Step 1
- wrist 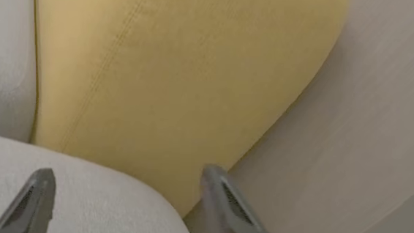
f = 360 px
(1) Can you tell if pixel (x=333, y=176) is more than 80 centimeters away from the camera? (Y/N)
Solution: N
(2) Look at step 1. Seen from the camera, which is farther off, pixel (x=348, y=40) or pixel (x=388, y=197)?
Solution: pixel (x=348, y=40)
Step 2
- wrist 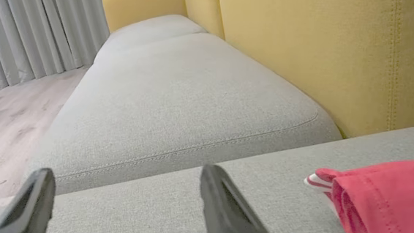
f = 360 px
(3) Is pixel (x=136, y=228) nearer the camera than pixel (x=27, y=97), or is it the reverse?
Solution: pixel (x=136, y=228)
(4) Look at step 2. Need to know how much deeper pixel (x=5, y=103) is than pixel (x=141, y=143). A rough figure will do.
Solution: 210 centimeters
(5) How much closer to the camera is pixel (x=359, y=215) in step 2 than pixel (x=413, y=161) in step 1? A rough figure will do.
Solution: 22 centimeters
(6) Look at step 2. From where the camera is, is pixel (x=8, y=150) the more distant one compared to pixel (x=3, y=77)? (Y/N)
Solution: N
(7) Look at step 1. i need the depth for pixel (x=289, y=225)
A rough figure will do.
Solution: 53 centimeters
